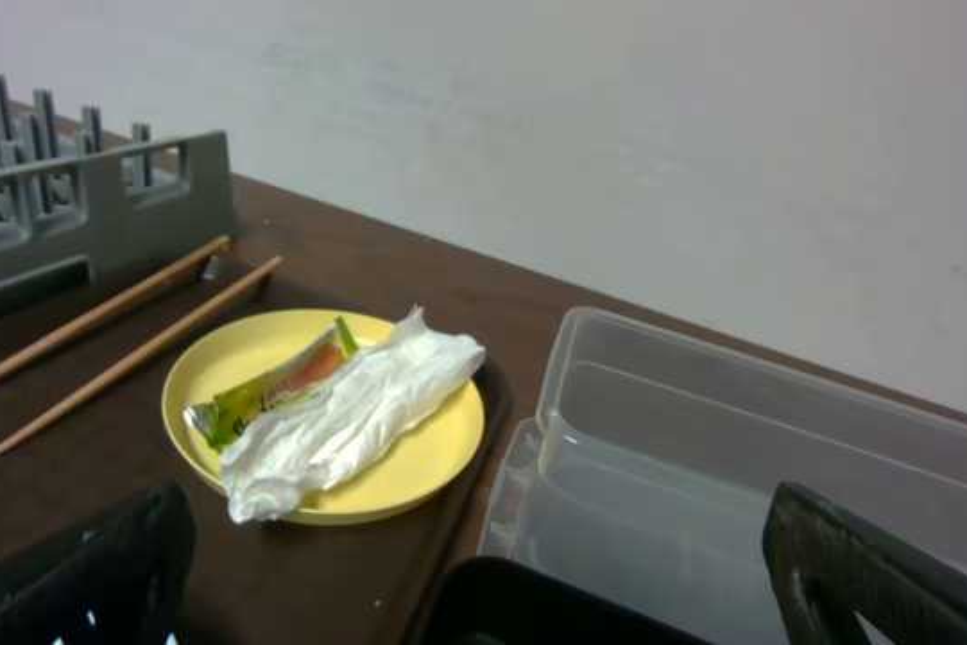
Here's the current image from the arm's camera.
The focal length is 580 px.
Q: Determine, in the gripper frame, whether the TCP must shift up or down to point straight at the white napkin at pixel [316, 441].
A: Go down.
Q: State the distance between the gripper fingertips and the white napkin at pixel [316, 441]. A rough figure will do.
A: 233 mm.
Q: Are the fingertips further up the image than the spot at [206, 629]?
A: Yes.
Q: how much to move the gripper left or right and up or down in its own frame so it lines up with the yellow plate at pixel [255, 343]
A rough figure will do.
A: Move 147 mm left and 105 mm down.
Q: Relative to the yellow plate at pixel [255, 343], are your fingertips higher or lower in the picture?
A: In the picture, the fingertips appear lower than the yellow plate at pixel [255, 343].
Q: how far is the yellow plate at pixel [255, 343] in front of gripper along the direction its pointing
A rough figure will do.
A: About 276 mm along the axis.
